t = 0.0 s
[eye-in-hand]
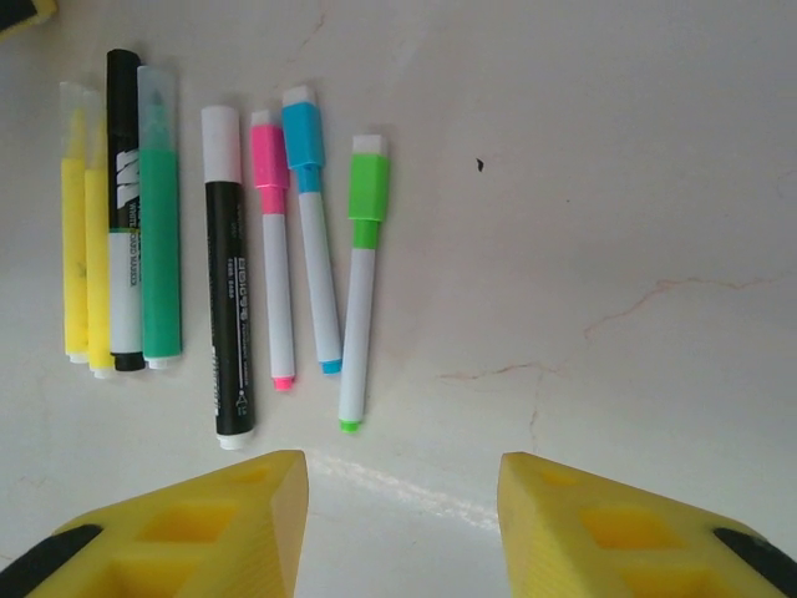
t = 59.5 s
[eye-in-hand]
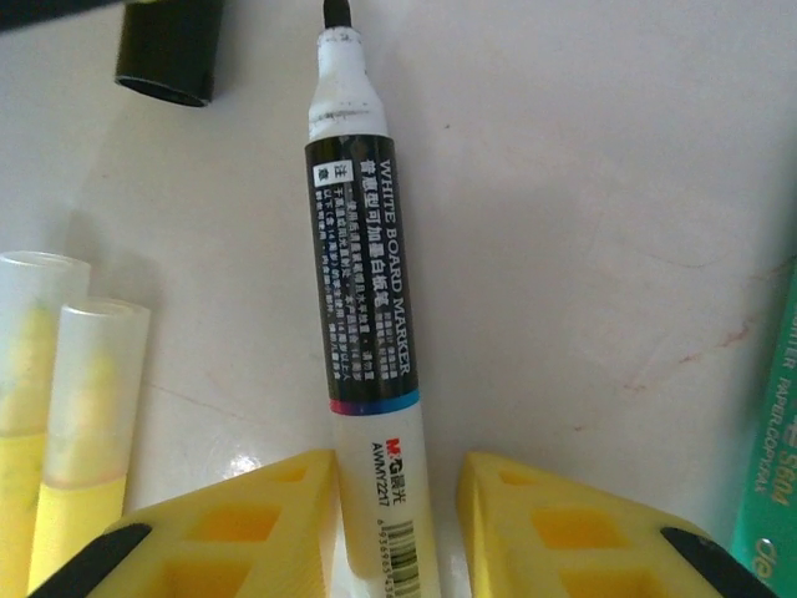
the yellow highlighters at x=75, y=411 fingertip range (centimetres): 6
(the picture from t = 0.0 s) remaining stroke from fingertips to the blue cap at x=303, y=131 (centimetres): 13
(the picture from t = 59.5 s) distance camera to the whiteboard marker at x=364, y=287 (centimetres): 8
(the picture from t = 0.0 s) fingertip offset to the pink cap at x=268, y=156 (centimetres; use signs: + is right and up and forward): [-5, +4, +13]
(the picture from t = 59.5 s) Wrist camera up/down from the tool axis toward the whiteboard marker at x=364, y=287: up
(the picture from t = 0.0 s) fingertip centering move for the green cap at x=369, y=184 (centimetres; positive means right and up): [-1, +3]
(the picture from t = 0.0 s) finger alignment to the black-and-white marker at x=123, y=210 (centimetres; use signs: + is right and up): [-13, +1]
